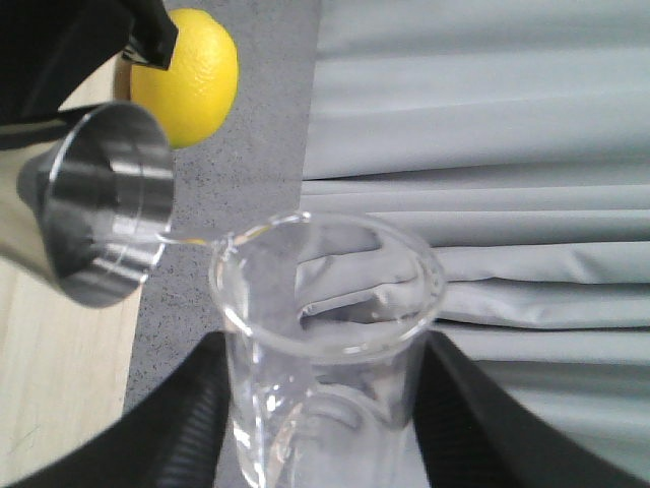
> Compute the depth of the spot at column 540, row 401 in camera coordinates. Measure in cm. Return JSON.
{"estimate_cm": 54}
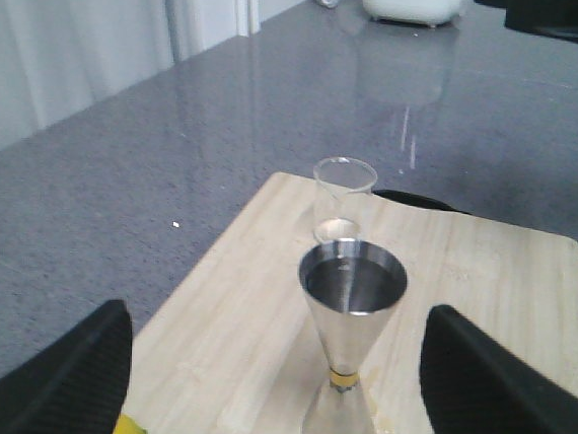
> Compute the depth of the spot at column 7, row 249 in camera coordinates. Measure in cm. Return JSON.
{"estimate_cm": 43}
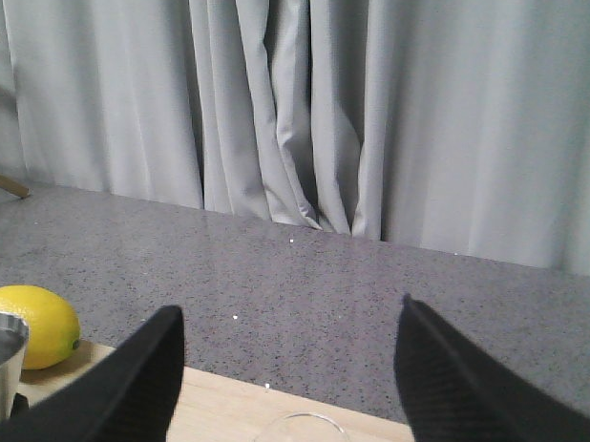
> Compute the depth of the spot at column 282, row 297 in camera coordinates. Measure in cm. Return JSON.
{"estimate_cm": 52}
